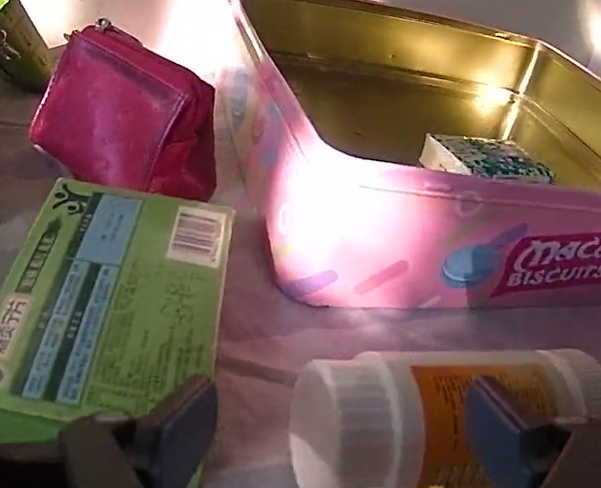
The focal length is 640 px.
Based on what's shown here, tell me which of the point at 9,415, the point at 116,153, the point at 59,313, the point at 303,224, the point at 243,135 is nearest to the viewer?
the point at 9,415

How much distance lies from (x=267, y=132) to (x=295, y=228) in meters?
0.067

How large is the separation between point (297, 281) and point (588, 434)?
18.8 centimetres

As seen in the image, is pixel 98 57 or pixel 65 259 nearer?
pixel 65 259

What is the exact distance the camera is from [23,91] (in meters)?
0.389

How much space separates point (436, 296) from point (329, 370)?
0.139 m

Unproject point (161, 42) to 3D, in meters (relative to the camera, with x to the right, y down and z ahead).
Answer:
(-0.113, -0.162, 0.486)

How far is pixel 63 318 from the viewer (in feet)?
0.655

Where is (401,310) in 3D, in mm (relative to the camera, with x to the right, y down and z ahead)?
(46, 30, 288)

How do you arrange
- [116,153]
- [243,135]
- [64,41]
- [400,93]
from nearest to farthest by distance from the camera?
[116,153]
[243,135]
[64,41]
[400,93]

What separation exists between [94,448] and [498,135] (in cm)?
55.0

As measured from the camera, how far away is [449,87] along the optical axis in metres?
0.574

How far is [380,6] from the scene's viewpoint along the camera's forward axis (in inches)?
20.23

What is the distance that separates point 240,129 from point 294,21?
17.9 centimetres

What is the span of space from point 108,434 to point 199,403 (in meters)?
0.035

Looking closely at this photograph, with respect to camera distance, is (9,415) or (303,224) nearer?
(9,415)

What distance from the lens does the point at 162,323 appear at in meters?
0.209

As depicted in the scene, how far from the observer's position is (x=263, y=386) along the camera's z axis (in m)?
0.234

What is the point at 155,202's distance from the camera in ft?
0.866

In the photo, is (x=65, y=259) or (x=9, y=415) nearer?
(x=9, y=415)

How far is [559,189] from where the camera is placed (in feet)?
0.872

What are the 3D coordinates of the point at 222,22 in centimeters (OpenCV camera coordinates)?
(-6.0, -16.6, 45.8)

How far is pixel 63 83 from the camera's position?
313 mm
